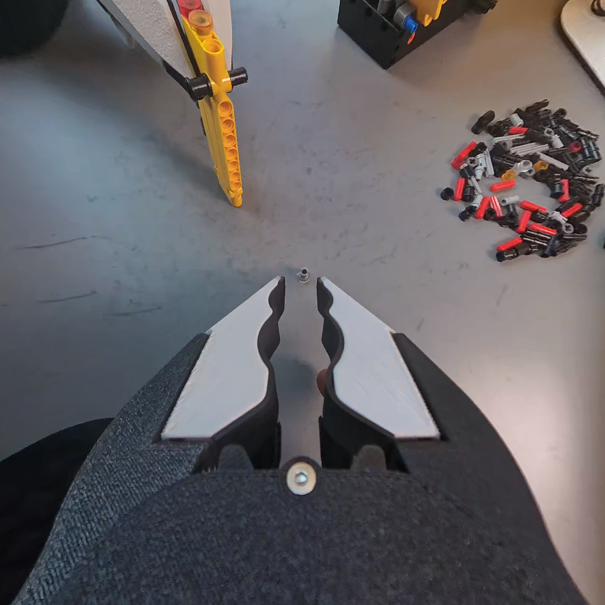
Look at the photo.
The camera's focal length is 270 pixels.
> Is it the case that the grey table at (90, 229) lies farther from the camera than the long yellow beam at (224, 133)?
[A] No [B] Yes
B
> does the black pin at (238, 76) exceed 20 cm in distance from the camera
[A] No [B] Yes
A
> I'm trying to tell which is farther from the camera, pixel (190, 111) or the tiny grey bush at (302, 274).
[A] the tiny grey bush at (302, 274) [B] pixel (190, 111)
B
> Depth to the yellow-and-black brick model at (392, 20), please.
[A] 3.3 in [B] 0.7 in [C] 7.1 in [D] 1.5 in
C
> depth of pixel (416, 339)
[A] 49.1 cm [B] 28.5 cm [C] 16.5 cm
C
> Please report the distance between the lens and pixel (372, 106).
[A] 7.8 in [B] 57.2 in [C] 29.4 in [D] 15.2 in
A
